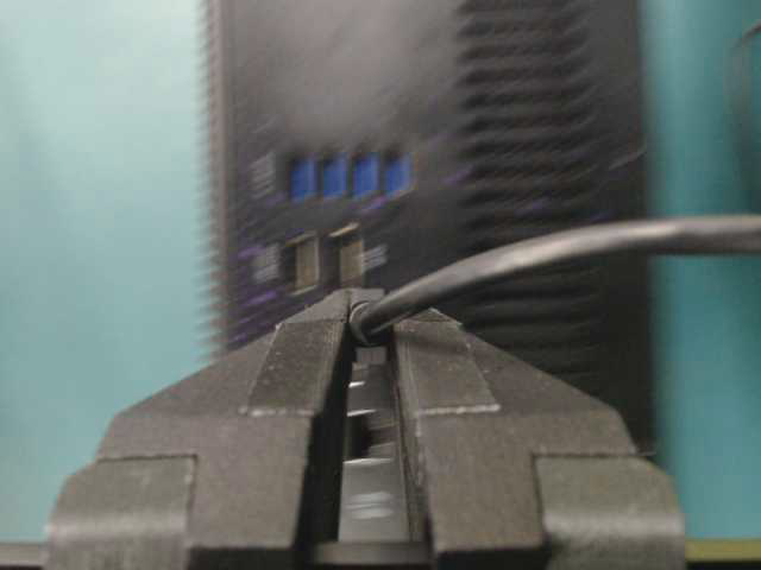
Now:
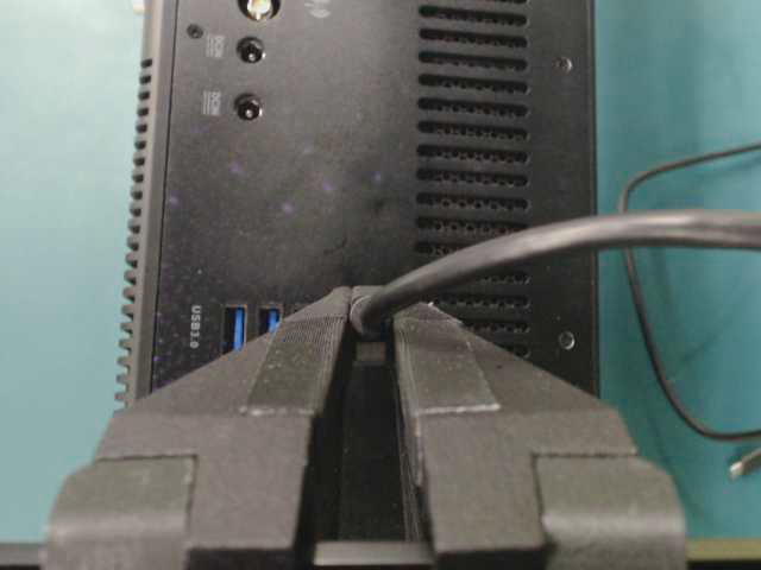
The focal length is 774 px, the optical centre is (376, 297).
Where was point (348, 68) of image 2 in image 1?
out of view
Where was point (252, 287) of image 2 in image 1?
[312, 161]
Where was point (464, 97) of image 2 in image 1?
out of view
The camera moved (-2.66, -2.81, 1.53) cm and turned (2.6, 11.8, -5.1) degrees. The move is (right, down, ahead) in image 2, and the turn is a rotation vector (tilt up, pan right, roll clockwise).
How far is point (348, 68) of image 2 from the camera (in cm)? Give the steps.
In image 1: out of view, so can't triangulate
Estimated depth ≈ 18.9 cm
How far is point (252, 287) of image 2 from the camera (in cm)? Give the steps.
In image 1: (312, 161)
Lens distortion: small
Corrected for the turn = (312, 161) rotated by (-2.6, -11.8, 5.1) degrees = (159, 180)
Parallax in y = 180 - 287 = -107 px
Pixels from centre = 180 - 297 = -117 px
Depth = (focal length · move down - pixels from centre · move ahead) / parallax = (774 · (-2.81) - (-117) · 1.53) / (-107) = (-2174.94 - (-179.01)) / (-107) = -1995.93 / (-107) = 18.7 cm
